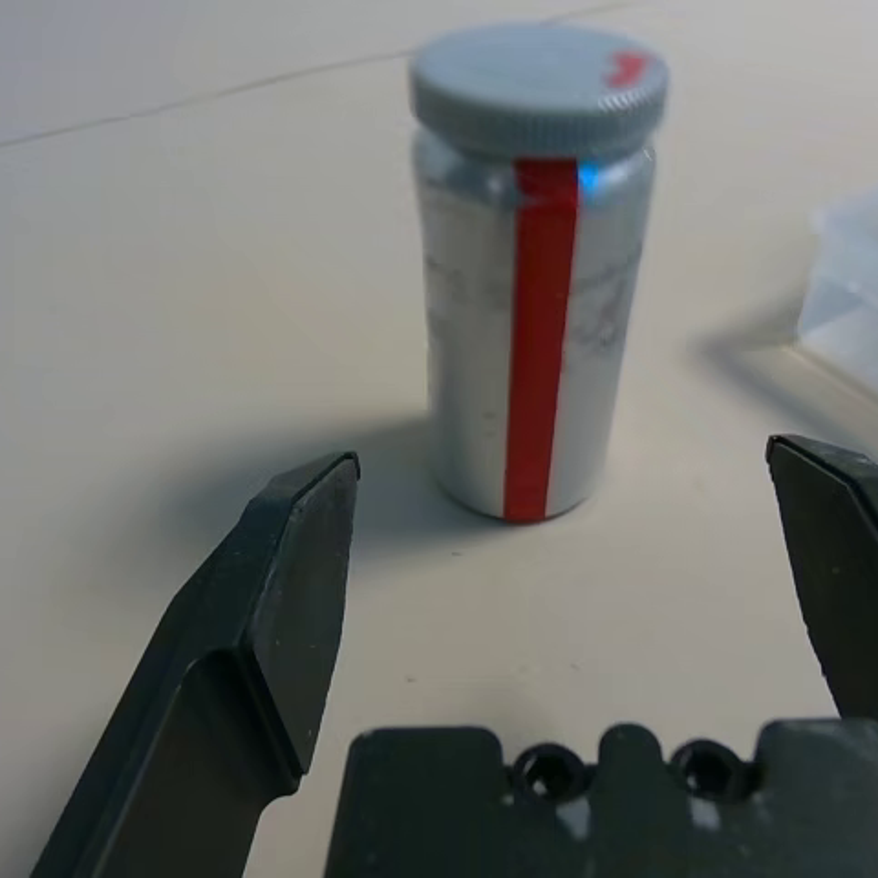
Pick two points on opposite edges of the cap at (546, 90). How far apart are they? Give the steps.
True size ≈ 4.6 cm
Edges: (412, 90), (666, 90)
Size in the image = 666 − 412 = 254 px
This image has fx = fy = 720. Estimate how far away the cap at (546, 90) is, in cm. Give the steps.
Depth = focal length × true size / size in the image = 720 × 4.6 / 254 = 13.0 cm
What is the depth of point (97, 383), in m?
0.24
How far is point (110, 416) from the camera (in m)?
0.23
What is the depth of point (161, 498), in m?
0.20
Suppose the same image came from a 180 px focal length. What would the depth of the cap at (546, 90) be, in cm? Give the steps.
Depth = focal length × true size / size in the image = 180 × 4.6 / 254 = 3.3 cm
